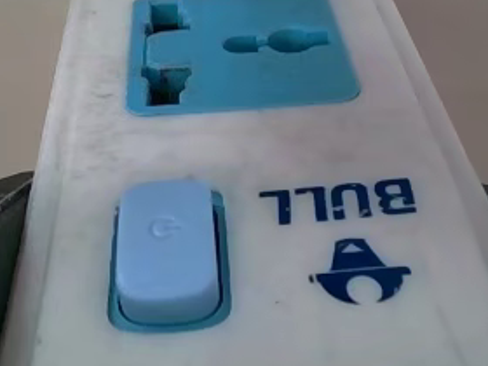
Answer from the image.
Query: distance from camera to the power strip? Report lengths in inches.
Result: 2.7
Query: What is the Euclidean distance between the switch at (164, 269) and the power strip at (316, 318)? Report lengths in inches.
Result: 0.6
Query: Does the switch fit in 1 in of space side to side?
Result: Yep
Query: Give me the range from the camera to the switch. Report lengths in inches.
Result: 2.7
